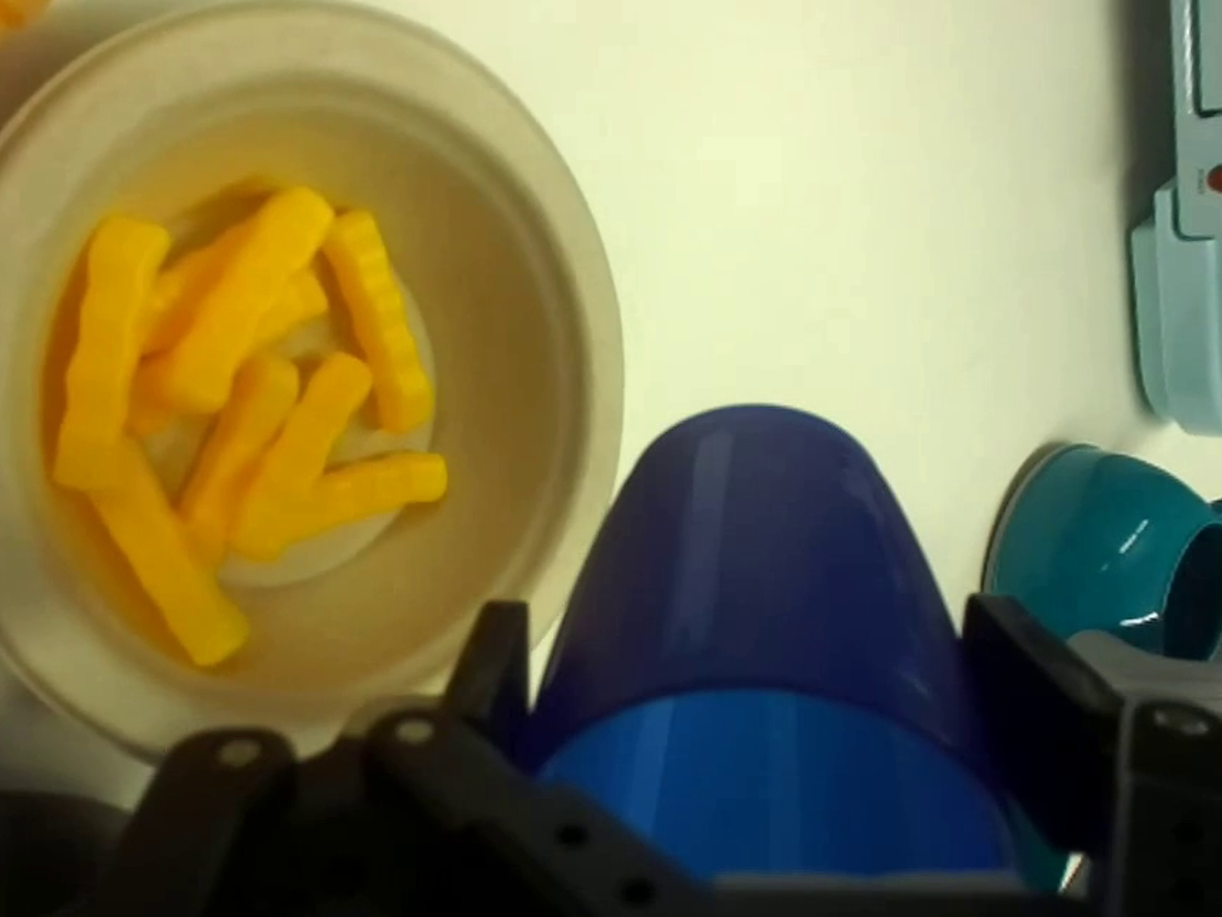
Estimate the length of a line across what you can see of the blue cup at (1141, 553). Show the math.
Actual span: about 7.5 cm
Opposite edges: (1123, 639), (1160, 469)
Span in pixels = sqrt((1160 - 1123)^2 + (639 - 469)^2) = 174 px
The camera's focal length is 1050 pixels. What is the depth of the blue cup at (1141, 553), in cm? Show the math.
Distance = focal length * actual span / span in pixels = 1050 * 7.5 / 174 = 45.3 cm
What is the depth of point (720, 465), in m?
0.174
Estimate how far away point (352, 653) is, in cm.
23.6
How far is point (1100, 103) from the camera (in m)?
0.468
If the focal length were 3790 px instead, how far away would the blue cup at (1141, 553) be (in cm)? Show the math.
Distance = focal length * actual span / span in pixels = 3790 * 7.5 / 174 = 163.4 cm
